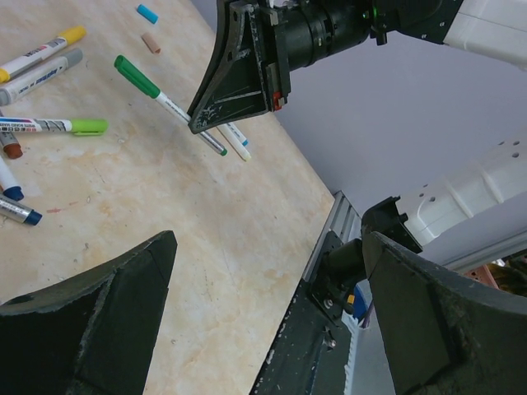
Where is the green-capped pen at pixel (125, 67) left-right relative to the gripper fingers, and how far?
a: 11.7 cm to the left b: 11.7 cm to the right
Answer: a
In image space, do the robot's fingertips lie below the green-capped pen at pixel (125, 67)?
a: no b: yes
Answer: b
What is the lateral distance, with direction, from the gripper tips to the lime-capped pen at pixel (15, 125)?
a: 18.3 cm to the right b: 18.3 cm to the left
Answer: b
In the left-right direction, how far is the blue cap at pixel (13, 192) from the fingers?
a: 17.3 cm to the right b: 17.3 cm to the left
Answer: b
